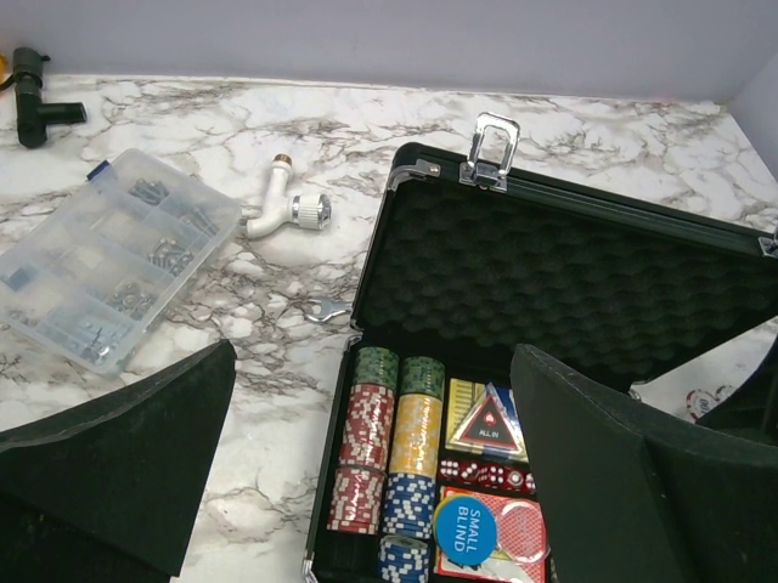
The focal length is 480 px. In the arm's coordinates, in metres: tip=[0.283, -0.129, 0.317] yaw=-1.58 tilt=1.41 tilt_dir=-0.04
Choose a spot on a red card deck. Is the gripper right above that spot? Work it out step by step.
Red card deck: pixel (517, 522)
Spot straight below the gripper: (311, 494)
Gap right in the picture ≈ 0.170 m
Gap up in the picture ≈ -0.022 m
Picture right, in the arm's axes = (cos(yaw), sin(yaw)) = (cos(-1.58), sin(-1.58)) = (-0.009, -1.000)
Picture up, in the arm's axes = (-sin(yaw), cos(yaw)) = (1.000, -0.009)
Move = gap right × picture right + gap up × picture up = 0.170 × (-0.009, -1.000) + (-0.022) × (1.000, -0.009) = (-0.024, -0.170) m
New position = tip + move = (0.283, -0.129) + (-0.024, -0.170) = (0.259, -0.299) m
Distance to move = √((-0.024)² + (-0.170)²) = 0.172 m
Lined up (within 0.02 m)? 0.172 ≥ 0.02, so no
